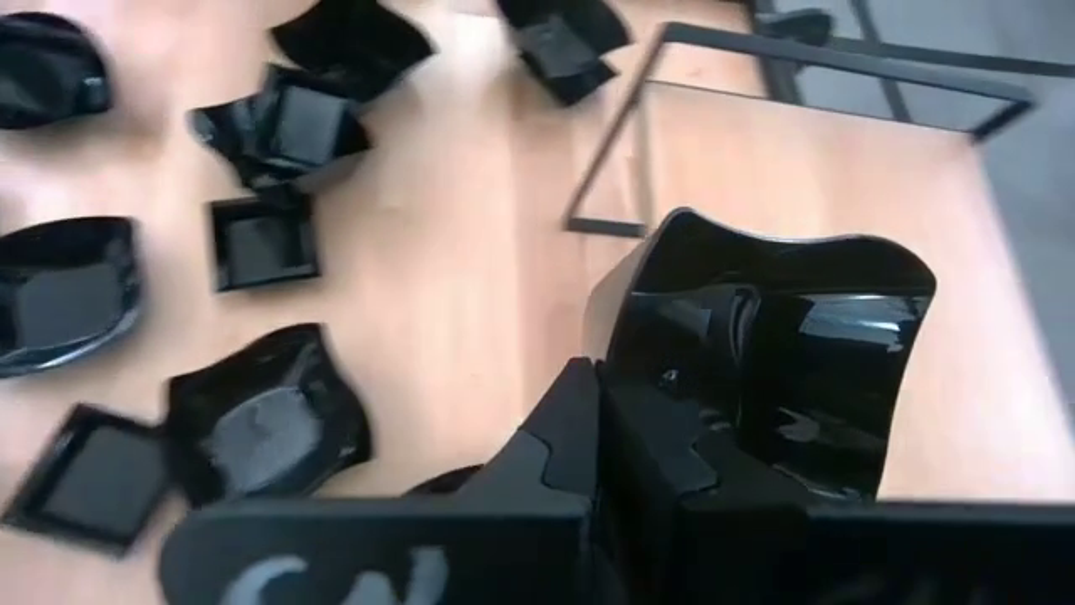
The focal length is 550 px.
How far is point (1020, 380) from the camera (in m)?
0.262
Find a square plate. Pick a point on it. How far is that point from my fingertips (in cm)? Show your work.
Where the fingertips would meet: pixel (590, 397), depth ≈ 10.9 cm
Square plate: pixel (94, 484), depth ≈ 28.5 cm
Forward = object depth − fingertip depth = 28.5 − 10.9 = 17.6 cm
Right of the fingertips ≈ -24.3 cm
Down from the fingertips ≈ 7.7 cm
Total distance = √(forward² + right² + down²) = √(17.6² + (-24.3)² + 7.7²) = 31.0 cm
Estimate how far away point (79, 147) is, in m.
0.350
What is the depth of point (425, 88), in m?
0.419
